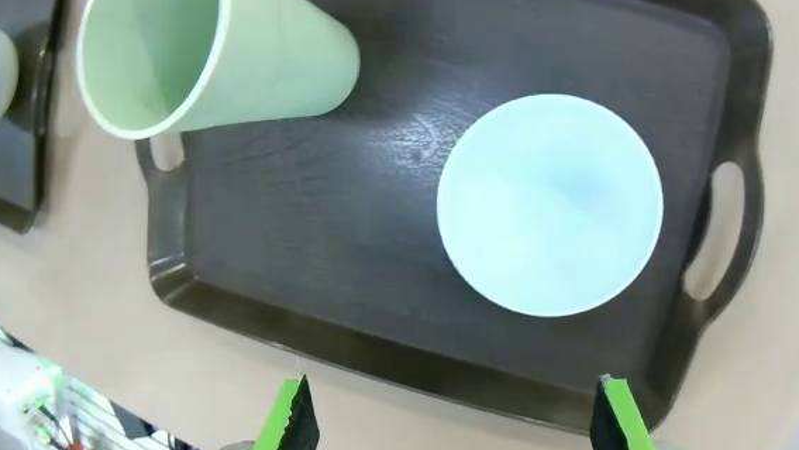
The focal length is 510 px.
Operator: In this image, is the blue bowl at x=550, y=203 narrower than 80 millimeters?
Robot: no
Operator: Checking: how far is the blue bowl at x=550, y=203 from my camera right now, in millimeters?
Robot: 252 millimeters, roughly.
